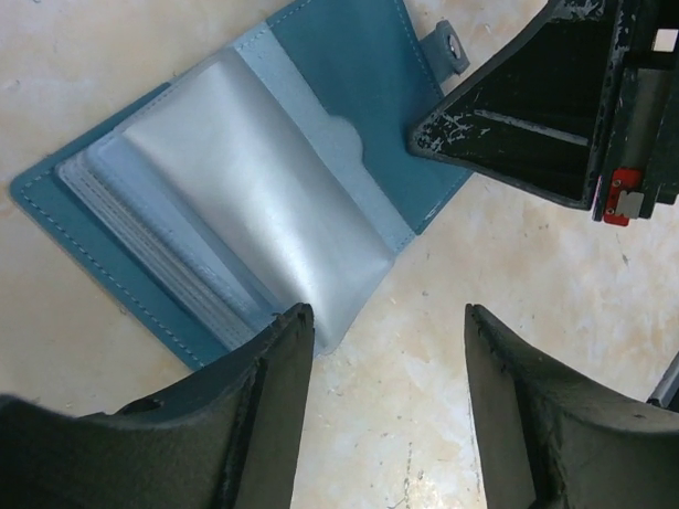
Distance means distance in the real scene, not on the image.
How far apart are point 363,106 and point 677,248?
26.1cm

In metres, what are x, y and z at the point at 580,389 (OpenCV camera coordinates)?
(0.043, 0.024, 0.082)

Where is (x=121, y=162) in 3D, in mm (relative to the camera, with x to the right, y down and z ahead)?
(-66, -28, 152)

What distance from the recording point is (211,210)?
16.0 cm

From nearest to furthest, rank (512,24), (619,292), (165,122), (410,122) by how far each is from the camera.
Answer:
(165,122) < (410,122) < (512,24) < (619,292)

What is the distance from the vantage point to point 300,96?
18.4 centimetres

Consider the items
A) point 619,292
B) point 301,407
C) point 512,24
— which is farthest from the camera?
point 619,292

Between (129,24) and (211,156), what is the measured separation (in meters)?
0.053

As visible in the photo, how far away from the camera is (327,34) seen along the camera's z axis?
189 mm

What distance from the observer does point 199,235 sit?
16.1 centimetres

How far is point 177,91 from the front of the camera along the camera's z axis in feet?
0.509

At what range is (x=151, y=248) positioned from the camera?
0.160 m

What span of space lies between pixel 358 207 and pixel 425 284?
49mm

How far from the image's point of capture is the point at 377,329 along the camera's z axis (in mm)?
198

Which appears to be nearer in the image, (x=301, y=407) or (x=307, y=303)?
(x=301, y=407)

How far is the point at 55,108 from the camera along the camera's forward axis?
152 mm

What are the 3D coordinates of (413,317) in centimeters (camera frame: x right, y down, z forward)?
(3.2, 2.7, 20.6)

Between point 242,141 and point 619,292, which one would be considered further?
point 619,292

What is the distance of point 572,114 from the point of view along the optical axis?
0.156m

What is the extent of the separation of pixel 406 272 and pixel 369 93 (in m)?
0.077

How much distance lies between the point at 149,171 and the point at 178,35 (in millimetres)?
52

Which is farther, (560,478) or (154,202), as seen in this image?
(154,202)

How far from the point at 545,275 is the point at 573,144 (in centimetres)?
10.6
